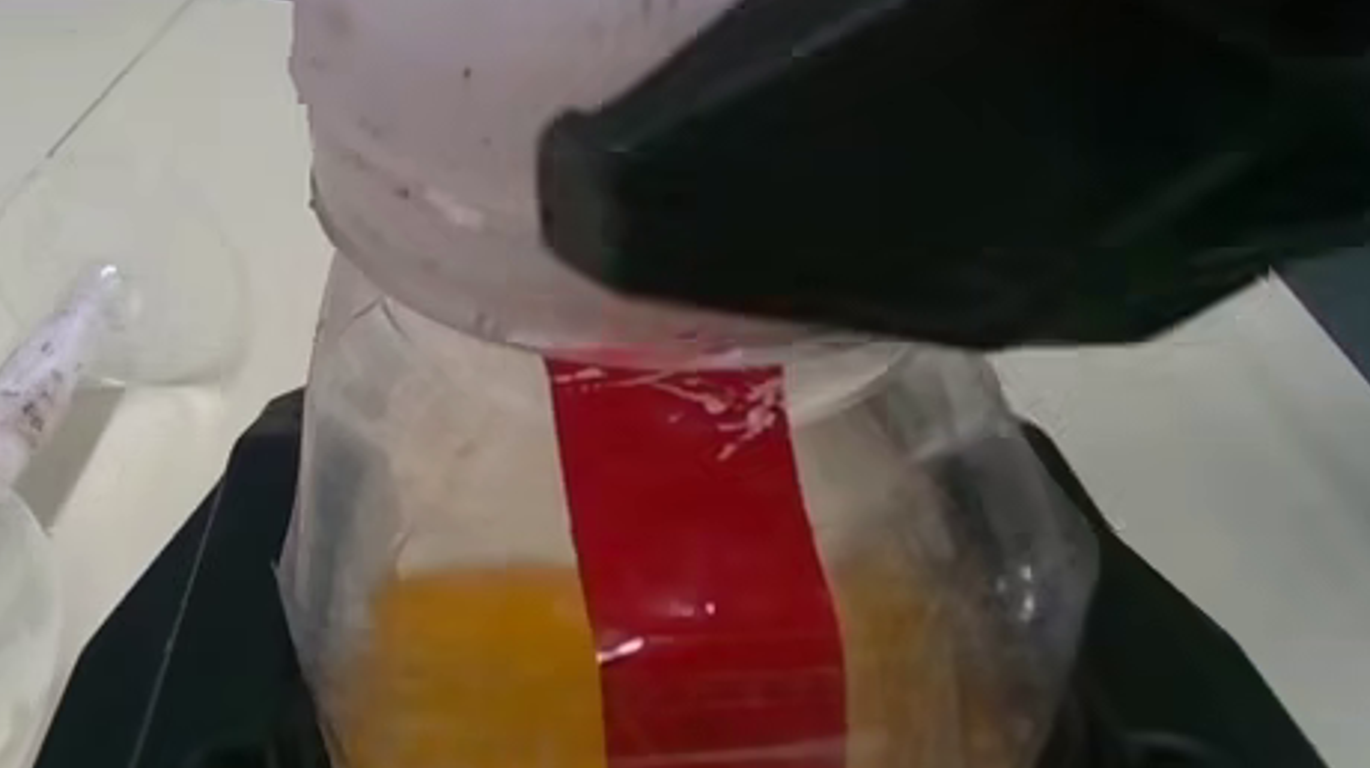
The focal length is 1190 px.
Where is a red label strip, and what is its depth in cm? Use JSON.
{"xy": [707, 593], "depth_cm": 5.6}
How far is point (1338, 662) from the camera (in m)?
0.234
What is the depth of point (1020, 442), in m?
0.068
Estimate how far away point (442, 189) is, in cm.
5.7
